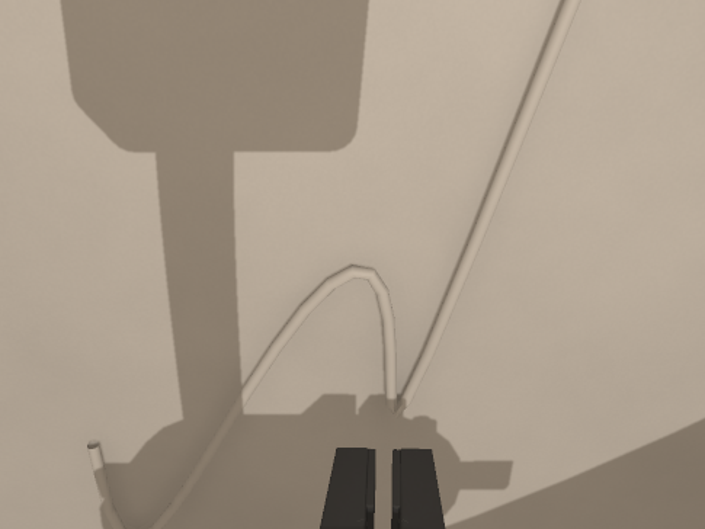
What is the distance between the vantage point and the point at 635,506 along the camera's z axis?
0.198 m

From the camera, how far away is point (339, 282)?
15.1 cm

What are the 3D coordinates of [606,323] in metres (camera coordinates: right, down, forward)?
(0.068, 0.016, 0.160)

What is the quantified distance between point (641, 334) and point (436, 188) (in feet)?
0.237

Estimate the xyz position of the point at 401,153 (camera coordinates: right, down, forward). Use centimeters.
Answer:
(1.1, -2.5, 13.7)

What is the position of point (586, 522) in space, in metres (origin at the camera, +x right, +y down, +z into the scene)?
(0.080, 0.088, 0.202)

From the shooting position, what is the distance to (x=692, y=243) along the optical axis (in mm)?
147

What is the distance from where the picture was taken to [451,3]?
0.122 m

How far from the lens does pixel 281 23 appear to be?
12.5cm

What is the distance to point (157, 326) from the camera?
16.3 centimetres

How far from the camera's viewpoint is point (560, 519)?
0.661 feet

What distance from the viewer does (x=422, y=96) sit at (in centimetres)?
13.1

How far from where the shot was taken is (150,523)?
204mm
